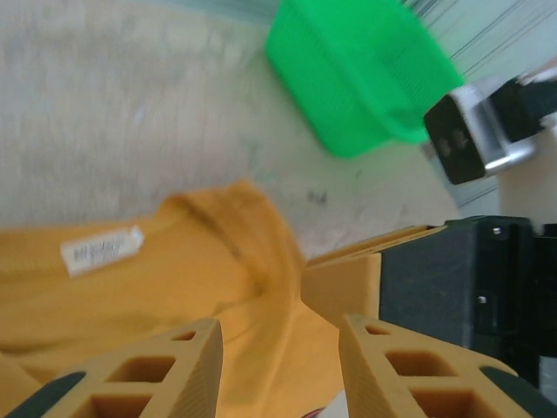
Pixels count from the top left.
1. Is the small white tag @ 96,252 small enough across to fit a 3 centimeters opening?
yes
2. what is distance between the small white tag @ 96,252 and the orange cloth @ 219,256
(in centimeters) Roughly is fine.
8 centimeters
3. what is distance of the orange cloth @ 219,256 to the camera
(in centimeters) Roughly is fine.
25 centimeters
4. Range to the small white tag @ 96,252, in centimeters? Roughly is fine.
21 centimeters
